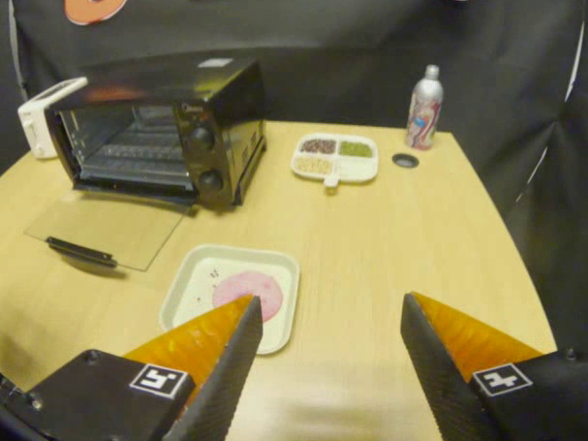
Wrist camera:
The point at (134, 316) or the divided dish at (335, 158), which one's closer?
point at (134, 316)

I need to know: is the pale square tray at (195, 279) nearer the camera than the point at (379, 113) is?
Yep

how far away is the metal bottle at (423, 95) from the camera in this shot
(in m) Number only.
0.507

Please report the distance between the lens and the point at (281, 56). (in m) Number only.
0.663

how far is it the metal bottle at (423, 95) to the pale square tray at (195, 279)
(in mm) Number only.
532

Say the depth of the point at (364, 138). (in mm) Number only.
596

